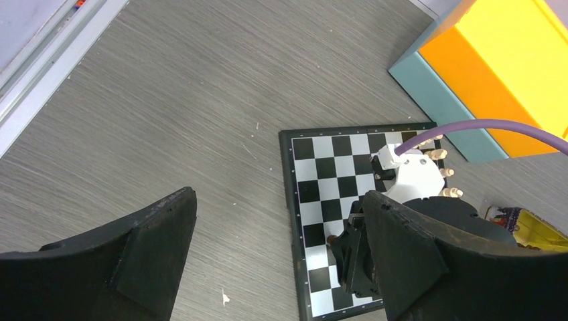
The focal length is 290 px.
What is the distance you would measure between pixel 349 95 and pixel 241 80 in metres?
0.18

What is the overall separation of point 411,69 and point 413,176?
0.28 m

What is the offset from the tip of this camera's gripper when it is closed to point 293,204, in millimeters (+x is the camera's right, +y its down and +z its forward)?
(17, 43, 265)

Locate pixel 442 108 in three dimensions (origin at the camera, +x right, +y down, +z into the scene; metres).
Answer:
(0.262, -0.090, 0.476)

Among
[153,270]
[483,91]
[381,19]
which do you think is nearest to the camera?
[153,270]

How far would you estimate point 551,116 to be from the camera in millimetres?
392

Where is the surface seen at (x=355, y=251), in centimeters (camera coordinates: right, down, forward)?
(7.0, 8.7, 28.3)

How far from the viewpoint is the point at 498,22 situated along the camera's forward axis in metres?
0.39

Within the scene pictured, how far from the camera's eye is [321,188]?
0.43 m

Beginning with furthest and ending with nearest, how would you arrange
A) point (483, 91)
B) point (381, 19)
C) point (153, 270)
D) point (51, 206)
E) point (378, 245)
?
point (381, 19) → point (483, 91) → point (51, 206) → point (378, 245) → point (153, 270)

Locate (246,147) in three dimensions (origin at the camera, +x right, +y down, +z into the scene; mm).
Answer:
(-55, -22, 423)

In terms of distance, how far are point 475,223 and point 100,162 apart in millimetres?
403

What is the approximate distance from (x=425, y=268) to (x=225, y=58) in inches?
16.28

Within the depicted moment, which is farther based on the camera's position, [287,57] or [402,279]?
[287,57]

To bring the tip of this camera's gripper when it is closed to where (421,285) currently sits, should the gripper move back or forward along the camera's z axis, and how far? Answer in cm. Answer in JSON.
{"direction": "back", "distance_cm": 6.2}

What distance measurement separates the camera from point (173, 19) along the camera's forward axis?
41.7 centimetres

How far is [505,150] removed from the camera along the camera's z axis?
450 mm

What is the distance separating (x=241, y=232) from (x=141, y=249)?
0.32 metres

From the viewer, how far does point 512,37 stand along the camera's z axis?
0.39m

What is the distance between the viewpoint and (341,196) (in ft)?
1.43

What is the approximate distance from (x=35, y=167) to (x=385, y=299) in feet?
1.37

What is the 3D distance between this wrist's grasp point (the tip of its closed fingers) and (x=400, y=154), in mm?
158

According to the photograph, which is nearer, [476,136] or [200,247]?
[200,247]

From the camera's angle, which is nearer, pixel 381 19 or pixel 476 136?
pixel 476 136

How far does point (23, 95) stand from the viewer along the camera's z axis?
0.37m

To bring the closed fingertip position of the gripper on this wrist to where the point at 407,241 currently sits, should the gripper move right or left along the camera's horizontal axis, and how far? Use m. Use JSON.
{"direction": "right", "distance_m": 0.044}

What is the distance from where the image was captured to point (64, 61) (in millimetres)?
380
